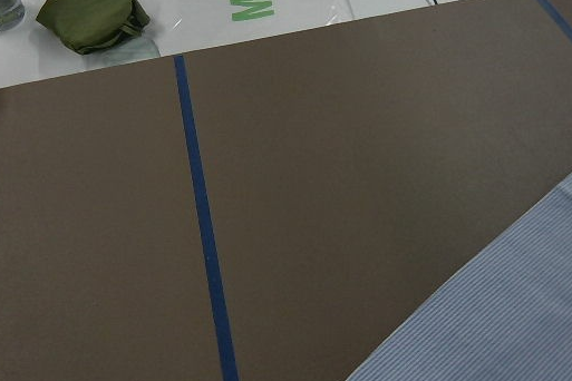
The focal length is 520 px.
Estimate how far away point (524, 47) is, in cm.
52.9
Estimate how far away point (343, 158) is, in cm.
44.9
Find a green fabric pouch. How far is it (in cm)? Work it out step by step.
Position in the image: (97, 16)
Endpoints: (53, 31), (138, 2)
Apparent span = √((138 − 53)² + (31 − 2)²) = 90 px
Physical span ≈ 11.2 cm
Depth = focal length × physical span / apparent span = 520 × 11.2 / 90 = 64.7 cm
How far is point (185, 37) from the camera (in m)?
0.70
